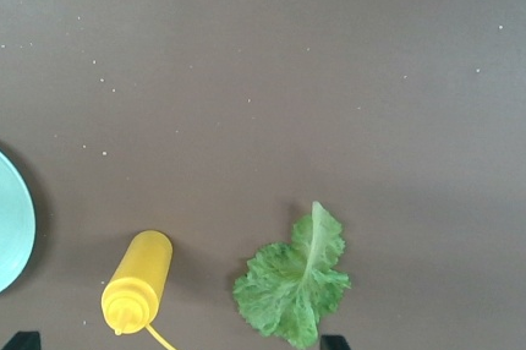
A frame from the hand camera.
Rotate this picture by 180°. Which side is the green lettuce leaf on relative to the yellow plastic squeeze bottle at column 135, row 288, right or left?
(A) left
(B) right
(A)
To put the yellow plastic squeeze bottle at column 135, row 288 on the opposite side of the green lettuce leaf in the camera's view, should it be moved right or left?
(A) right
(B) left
(A)
